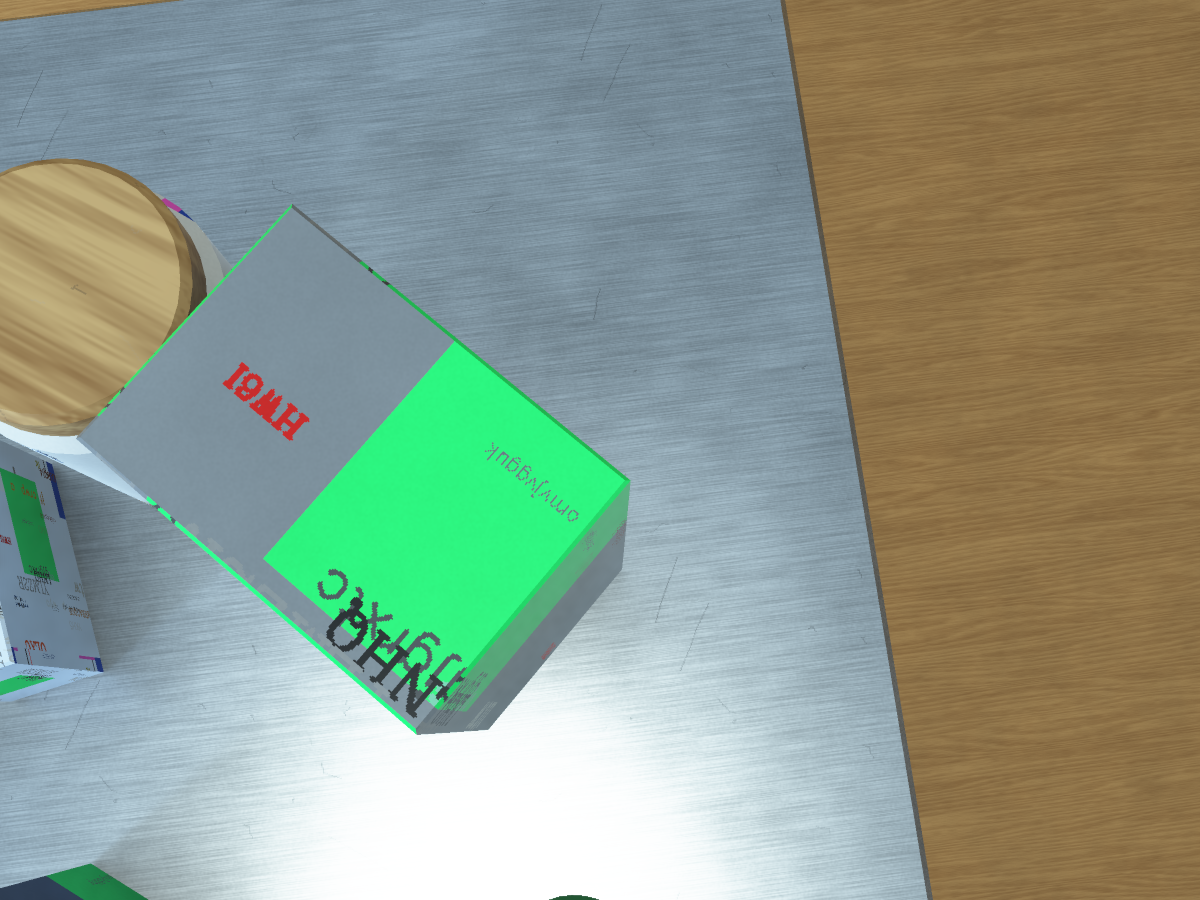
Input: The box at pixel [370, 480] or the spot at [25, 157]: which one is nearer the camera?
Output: the box at pixel [370, 480]
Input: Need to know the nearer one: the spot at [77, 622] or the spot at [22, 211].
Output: the spot at [22, 211]
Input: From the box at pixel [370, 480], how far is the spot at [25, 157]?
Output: roughly 9.9 in
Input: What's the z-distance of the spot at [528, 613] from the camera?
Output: roughly 10.8 in
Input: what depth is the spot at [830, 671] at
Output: roughly 16.2 in
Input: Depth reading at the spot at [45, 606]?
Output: roughly 15.1 in
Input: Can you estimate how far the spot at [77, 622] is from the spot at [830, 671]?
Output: roughly 8.7 in
